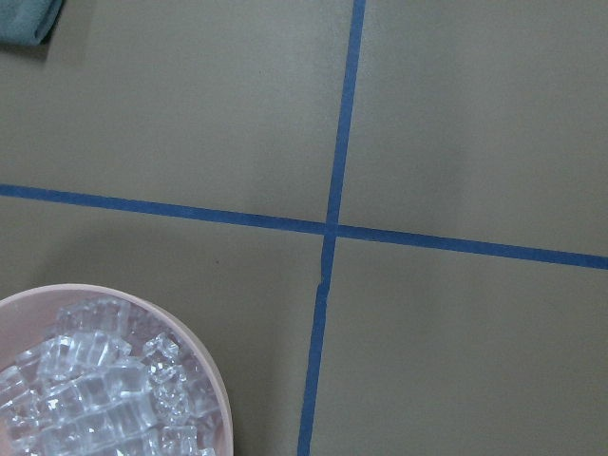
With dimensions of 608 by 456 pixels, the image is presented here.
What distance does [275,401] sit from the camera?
0.353m

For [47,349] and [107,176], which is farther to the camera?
[107,176]

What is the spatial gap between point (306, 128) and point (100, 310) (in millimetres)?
211

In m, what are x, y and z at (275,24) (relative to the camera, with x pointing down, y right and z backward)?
(-0.175, -0.026, -0.379)

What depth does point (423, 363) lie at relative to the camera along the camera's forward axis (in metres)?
0.351

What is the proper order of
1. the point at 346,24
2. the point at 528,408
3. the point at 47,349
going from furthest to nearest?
the point at 346,24 → the point at 528,408 → the point at 47,349

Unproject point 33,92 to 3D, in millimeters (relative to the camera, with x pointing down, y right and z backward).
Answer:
(-117, -237, -383)

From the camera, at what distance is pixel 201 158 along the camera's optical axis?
372mm

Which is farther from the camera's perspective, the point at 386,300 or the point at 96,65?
the point at 96,65

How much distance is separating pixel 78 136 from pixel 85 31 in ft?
0.309

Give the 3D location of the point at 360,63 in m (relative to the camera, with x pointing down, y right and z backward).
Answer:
(-0.139, 0.047, -0.373)

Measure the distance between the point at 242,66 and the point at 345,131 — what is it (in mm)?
105

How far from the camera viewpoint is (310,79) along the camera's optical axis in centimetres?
37.4

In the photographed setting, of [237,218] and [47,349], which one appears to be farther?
[237,218]

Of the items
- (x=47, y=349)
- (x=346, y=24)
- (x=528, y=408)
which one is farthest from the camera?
(x=346, y=24)

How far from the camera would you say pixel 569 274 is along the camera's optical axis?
0.352 m

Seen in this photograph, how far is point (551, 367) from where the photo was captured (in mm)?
347

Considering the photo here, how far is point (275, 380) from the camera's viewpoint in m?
0.354

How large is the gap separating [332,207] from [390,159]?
6.3 centimetres

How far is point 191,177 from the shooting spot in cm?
37.1

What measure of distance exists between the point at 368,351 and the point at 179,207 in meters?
0.196

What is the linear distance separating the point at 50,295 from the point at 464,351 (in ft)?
0.992

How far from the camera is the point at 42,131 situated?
38.0cm
